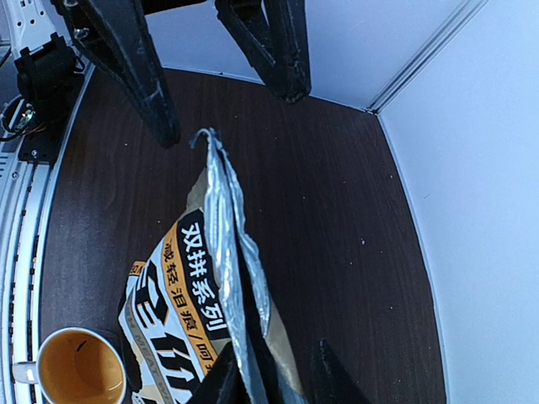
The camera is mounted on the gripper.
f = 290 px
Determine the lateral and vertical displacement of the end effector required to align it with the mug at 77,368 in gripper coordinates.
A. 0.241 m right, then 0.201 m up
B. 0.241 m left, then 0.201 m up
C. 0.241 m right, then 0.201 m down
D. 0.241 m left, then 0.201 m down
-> D.
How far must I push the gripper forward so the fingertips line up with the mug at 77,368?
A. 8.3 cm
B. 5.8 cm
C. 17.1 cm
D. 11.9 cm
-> A.
